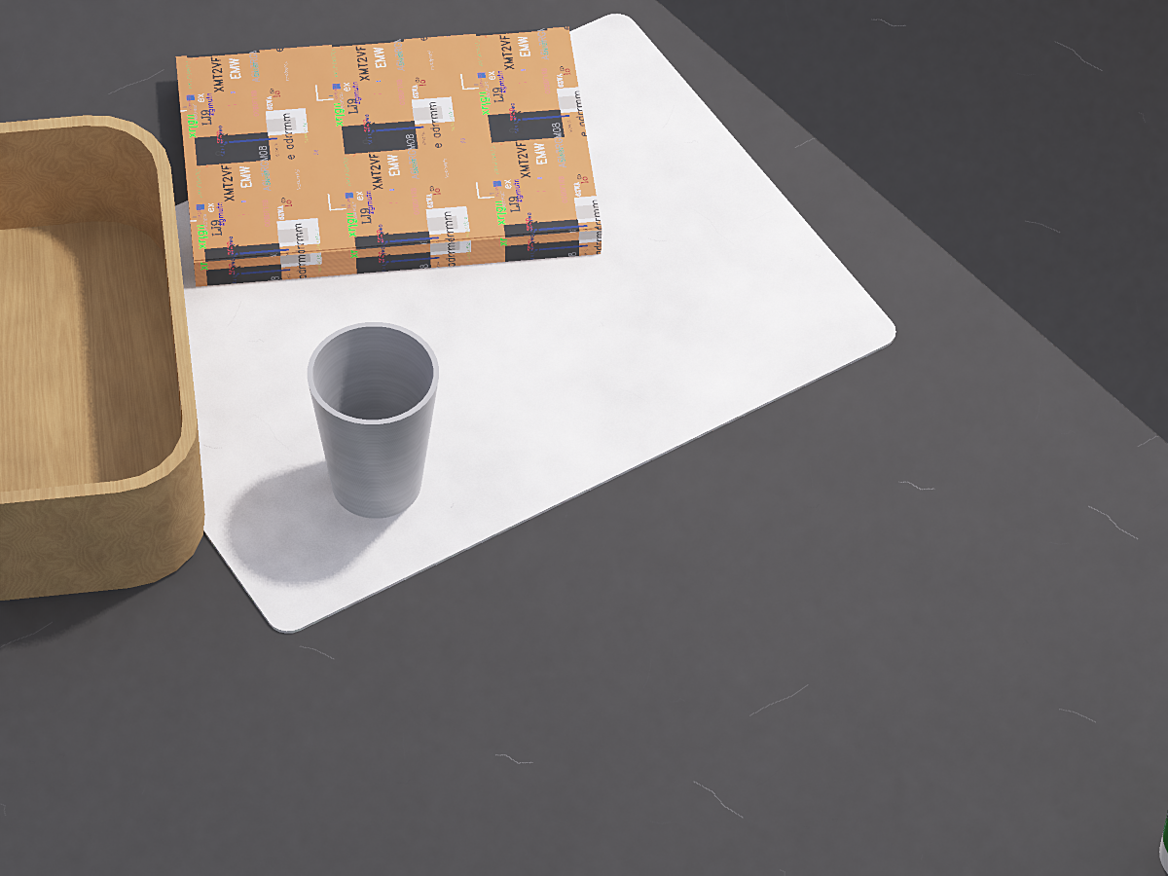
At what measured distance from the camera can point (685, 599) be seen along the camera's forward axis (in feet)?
7.667

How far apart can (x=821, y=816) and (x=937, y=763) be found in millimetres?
69

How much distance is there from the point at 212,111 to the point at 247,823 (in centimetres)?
47.0

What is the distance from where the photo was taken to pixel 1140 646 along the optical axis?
2.323 metres

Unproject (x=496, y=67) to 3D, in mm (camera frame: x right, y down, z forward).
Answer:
(-50, -213, 2539)

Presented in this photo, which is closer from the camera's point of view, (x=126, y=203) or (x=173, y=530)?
(x=173, y=530)

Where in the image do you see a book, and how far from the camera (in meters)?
(385, 157), 2.495 meters

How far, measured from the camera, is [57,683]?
229.6 centimetres

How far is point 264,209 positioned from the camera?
8.100 feet

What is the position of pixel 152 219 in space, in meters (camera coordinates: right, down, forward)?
(-0.241, -0.122, 2.462)

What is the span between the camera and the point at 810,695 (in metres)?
2.300

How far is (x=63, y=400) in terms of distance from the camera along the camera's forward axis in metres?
2.406

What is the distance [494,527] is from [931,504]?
0.774 ft

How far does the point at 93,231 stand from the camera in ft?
8.142

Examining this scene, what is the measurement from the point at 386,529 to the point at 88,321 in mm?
219

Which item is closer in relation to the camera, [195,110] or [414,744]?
[414,744]

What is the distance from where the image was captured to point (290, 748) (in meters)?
2.273
